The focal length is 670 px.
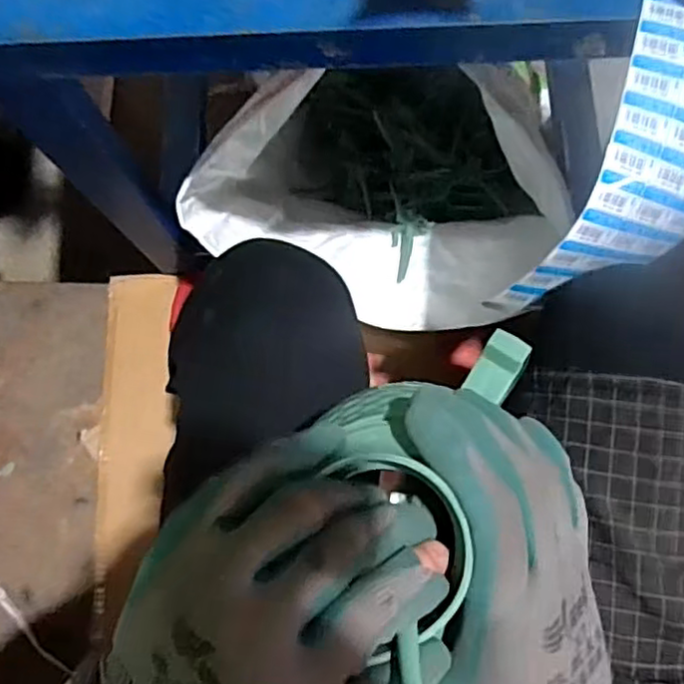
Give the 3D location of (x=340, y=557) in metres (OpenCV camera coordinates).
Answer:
(0.000, 0.077, 0.239)

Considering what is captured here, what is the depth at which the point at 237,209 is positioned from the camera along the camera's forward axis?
841 mm

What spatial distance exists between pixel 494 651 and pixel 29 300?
0.906 m

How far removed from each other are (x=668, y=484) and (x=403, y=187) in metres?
0.642

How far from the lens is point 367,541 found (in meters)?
0.247

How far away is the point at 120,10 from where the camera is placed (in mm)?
469

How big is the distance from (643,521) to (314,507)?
0.249m

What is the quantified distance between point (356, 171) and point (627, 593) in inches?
28.32

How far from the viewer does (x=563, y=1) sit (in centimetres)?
45.1

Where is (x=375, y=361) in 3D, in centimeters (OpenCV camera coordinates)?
(4.7, 2.6, 91.0)

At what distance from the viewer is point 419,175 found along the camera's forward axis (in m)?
0.952

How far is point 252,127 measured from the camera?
77.1 cm

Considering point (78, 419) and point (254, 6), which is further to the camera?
point (78, 419)

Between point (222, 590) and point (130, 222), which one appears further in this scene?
point (130, 222)

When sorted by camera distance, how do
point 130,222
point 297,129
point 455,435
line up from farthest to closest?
point 297,129
point 130,222
point 455,435

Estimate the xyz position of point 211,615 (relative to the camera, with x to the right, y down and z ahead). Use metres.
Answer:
(-0.044, 0.093, 0.232)

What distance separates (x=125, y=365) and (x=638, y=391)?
747 mm

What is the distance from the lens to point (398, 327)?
0.764 meters

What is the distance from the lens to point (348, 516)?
0.838 feet

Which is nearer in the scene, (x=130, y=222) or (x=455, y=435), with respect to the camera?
(x=455, y=435)

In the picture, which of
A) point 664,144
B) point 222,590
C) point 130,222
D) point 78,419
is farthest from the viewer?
point 78,419

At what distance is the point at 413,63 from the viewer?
19.25 inches

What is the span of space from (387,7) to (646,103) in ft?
0.623
